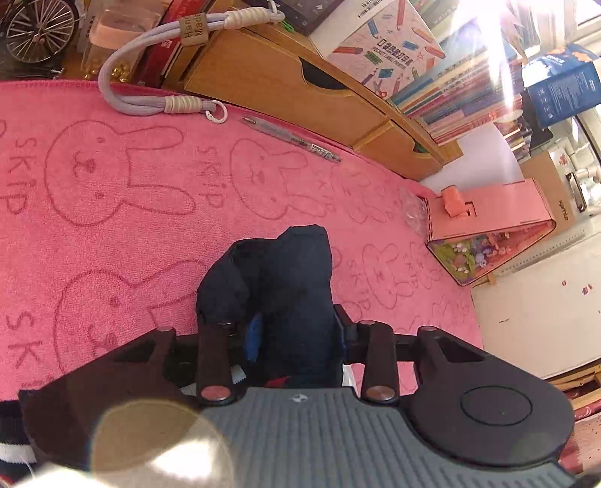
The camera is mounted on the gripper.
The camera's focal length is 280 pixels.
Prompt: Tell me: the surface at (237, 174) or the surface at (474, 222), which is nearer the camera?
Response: the surface at (237, 174)

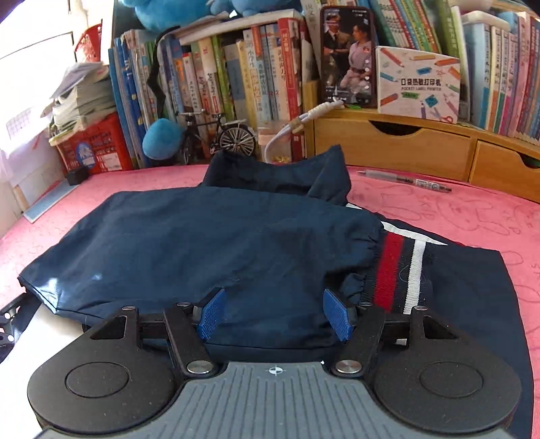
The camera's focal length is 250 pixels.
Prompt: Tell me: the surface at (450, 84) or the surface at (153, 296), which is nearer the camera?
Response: the surface at (153, 296)

